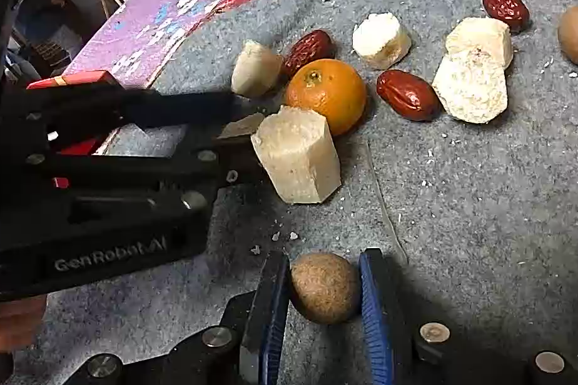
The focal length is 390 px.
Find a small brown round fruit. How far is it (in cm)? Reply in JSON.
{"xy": [326, 288], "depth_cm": 10.6}
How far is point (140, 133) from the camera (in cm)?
23.8
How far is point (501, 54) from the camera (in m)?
0.134
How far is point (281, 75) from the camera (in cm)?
19.8
